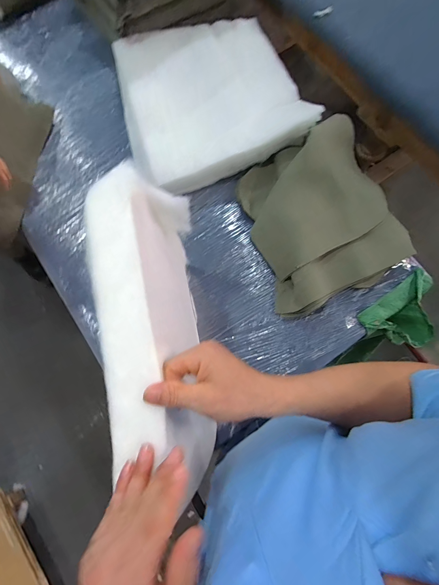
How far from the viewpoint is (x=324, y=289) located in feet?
2.339

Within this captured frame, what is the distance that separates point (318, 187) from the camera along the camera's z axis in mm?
741

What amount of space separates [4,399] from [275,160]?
5.434ft

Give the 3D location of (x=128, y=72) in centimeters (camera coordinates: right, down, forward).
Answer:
(-27.8, -67.0, 83.3)

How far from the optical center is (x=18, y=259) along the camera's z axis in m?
1.372

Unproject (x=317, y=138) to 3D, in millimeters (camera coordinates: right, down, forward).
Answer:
(262, -413, 731)

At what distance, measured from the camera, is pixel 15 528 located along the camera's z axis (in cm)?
113.7

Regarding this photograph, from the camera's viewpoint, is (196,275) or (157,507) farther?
(196,275)

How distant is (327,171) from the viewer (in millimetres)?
734

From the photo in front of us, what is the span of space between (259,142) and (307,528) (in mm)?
818

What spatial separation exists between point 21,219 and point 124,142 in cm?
39.6

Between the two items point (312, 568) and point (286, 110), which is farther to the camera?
point (286, 110)

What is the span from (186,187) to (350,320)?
1.968ft

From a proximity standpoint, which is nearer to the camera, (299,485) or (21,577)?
(299,485)

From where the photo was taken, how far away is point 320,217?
0.747 metres

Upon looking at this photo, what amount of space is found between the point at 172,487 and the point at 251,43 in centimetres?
115.7

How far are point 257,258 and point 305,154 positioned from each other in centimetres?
30.5

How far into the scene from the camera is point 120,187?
33.5cm

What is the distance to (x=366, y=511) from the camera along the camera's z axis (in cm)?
19.3

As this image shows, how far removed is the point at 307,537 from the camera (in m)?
0.201

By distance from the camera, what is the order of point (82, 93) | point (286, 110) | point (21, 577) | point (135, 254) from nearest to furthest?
point (135, 254) < point (286, 110) < point (82, 93) < point (21, 577)

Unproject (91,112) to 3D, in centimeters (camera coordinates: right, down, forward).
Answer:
(-42.1, -59.4, 90.1)

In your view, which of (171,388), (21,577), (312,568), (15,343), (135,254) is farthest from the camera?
(15,343)
